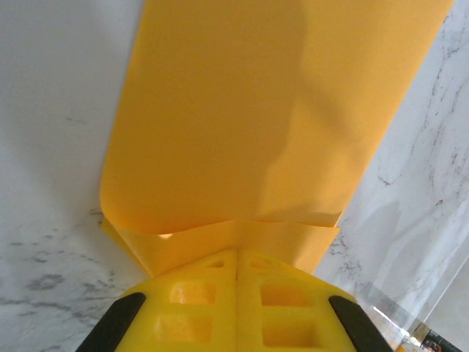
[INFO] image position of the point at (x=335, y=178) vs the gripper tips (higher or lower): higher
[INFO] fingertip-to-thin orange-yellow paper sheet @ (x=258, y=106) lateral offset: 0.2 inches to the right
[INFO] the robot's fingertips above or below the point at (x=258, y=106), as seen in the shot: below
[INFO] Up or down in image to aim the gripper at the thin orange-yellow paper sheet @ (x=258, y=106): up
